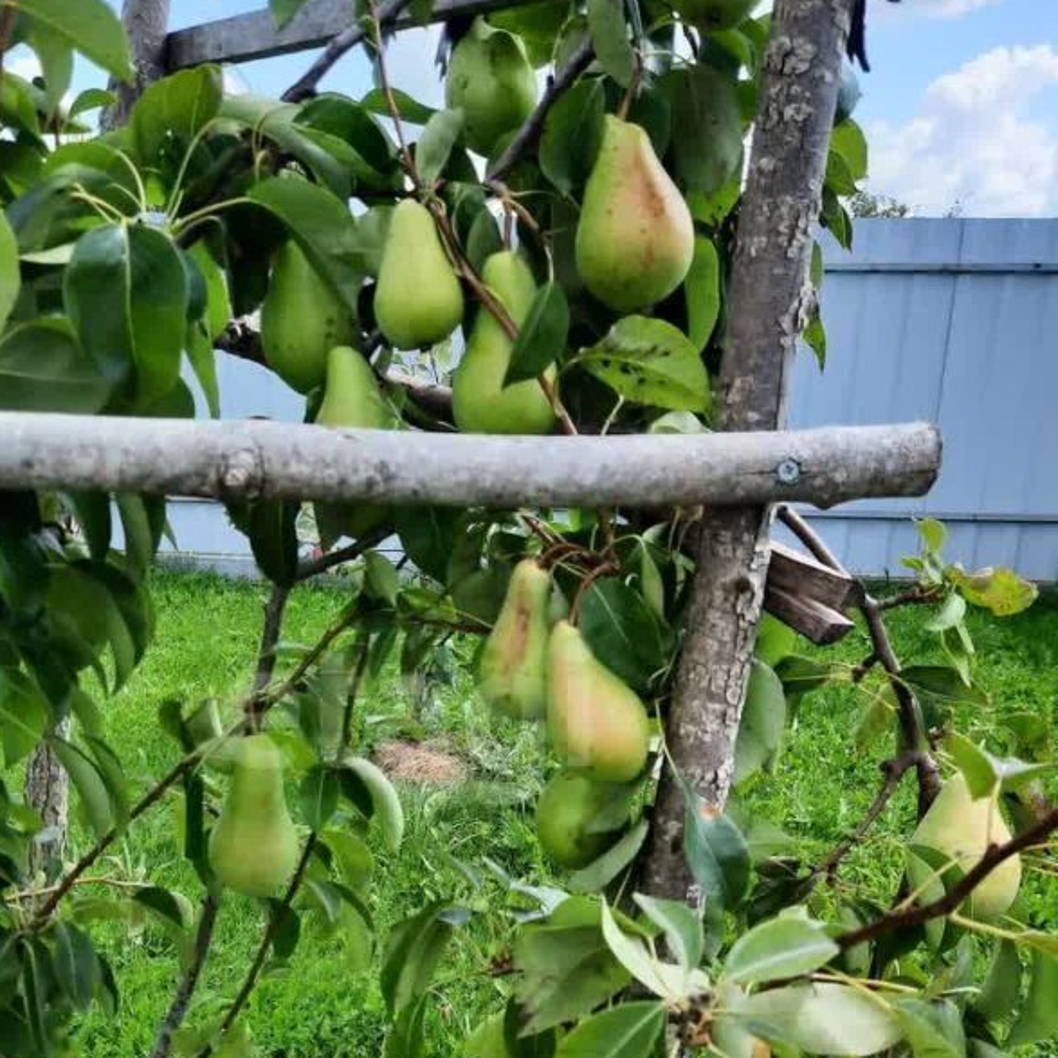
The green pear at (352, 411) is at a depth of 102.2 centimeters.
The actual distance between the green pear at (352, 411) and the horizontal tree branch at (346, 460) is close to 13.8 centimeters.
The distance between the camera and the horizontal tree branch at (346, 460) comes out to 88.7 centimeters.
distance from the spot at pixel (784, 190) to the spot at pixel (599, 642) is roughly 24.6 centimeters
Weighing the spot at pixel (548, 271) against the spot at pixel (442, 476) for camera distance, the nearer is the spot at pixel (442, 476).
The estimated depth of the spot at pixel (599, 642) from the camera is 99.6 centimeters.
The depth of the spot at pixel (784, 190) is 97.6 centimeters.
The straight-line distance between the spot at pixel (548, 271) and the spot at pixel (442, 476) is 20.4 centimeters.
